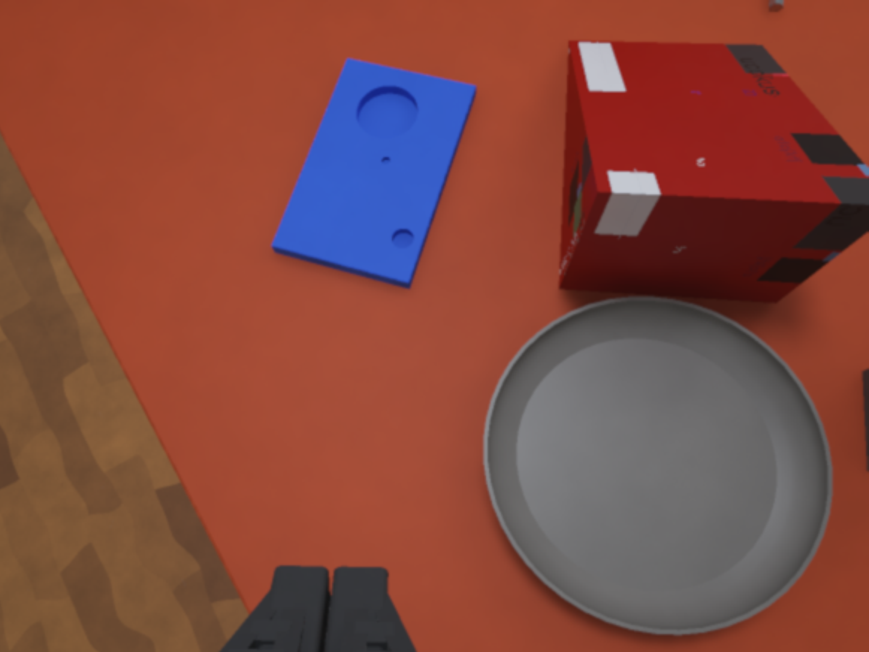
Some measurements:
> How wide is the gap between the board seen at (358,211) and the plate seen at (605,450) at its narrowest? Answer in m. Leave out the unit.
0.070
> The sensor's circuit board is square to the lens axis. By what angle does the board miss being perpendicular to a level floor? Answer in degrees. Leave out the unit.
71
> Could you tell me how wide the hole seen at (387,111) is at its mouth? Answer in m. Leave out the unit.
0.036
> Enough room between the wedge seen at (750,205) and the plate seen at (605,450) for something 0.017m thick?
nope
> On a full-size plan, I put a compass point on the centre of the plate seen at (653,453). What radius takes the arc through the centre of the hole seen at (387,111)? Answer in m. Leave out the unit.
0.236
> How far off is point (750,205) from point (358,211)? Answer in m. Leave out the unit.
0.193
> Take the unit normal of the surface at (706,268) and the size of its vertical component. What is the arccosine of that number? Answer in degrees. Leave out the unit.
90
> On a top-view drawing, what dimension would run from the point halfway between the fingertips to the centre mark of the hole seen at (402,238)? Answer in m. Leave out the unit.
0.170
